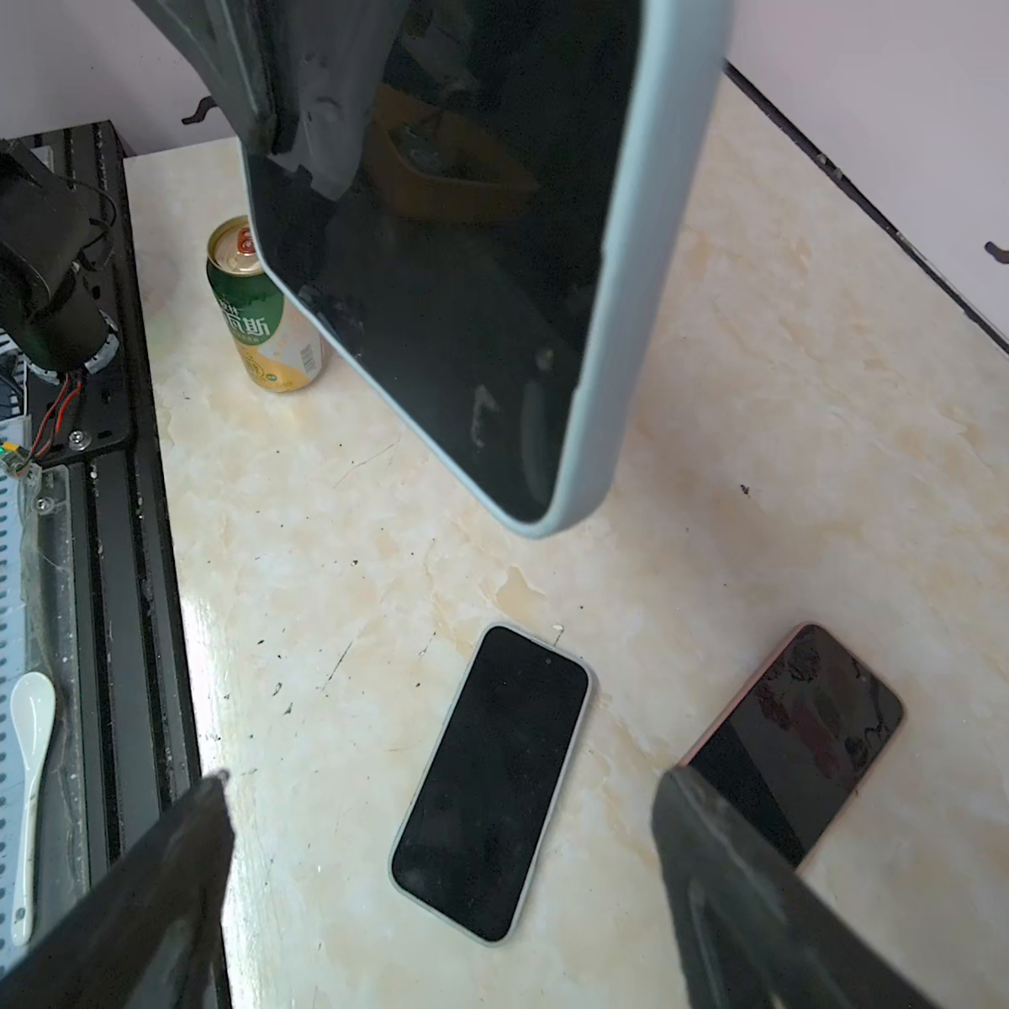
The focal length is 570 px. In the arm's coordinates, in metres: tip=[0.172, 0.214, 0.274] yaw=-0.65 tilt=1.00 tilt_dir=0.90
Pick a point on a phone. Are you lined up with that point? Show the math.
Phone: pixel (484, 800)
Going straight down, the gripper lands at: (418, 825)
Error right in the image ≈ 0.037 m
Error up in the image ≈ 0.011 m
Image right, in the arm's axes = (cos(yaw), sin(yaw)) = (cos(-0.65), sin(-0.65)) = (0.796, -0.605)
Image up, in the arm's axes = (-sin(yaw), cos(yaw)) = (0.605, 0.796)
Move = error right × image right + error up × image up = 0.037 × (0.796, -0.605) + 0.011 × (0.605, 0.796) = (0.036, -0.014) m
Target = tip + move = (0.172, 0.214) + (0.036, -0.014) = (0.208, 0.200) m
Distance to move = √(0.036² + (-0.014)²) = 0.039 m
Lined up (within 0.02 m)? 0.039 ≥ 0.02, so no
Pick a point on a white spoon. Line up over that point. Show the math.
White spoon: pixel (36, 691)
Going straight down, the gripper lands at: (418, 825)
Error right in the image ≈ -0.227 m
Error up in the image ≈ 0.066 m
Image right, in the arm's axes = (cos(yaw), sin(yaw)) = (cos(-0.65), sin(-0.65)) = (0.796, -0.605)
Image up, in the arm's axes = (-sin(yaw), cos(yaw)) = (0.605, 0.796)
Move = error right × image right + error up × image up = -0.227 × (0.796, -0.605) + 0.066 × (0.605, 0.796) = (-0.141, 0.190) m
Target = tip + move = (0.172, 0.214) + (-0.141, 0.190) = (0.031, 0.404) m
Distance to move = √((-0.141)² + 0.190²) = 0.237 m
Lined up already (within 0.02 m)? 0.237 ≥ 0.02, so no
